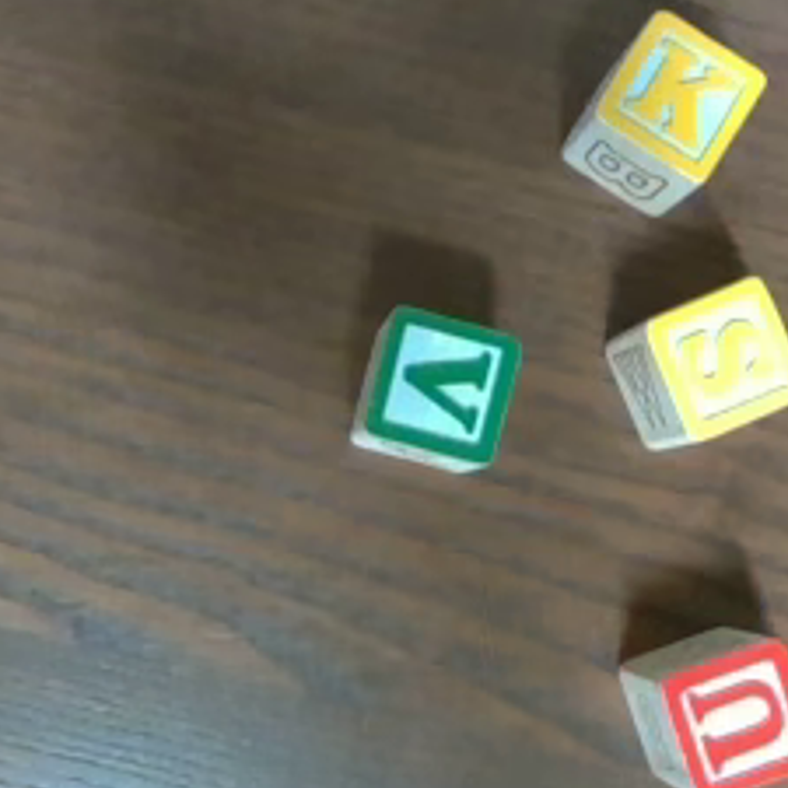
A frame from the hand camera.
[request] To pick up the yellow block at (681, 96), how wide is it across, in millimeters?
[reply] around 31 millimeters
